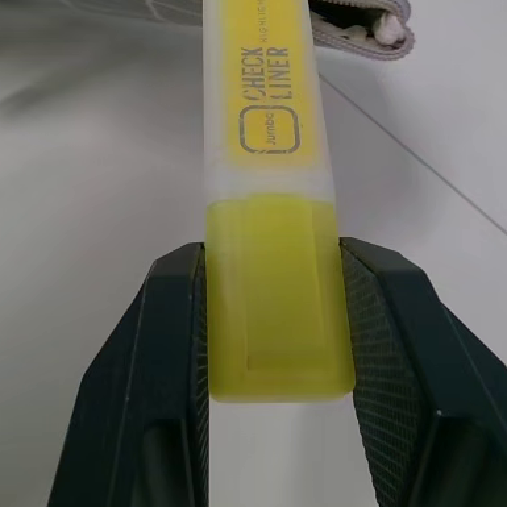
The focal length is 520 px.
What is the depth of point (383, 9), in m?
0.166
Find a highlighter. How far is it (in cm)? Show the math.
Position in the image: (270, 162)
Edge pixels: (206, 169), (329, 164)
Apparent span = sqrt((329 - 206)^2 + (169 - 164)^2) = 123 px
True span: about 2.5 cm
Depth = focal length * true span / apparent span = 520 * 2.5 / 123 = 10.6 cm
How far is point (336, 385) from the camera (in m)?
0.083
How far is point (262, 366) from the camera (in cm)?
8.4
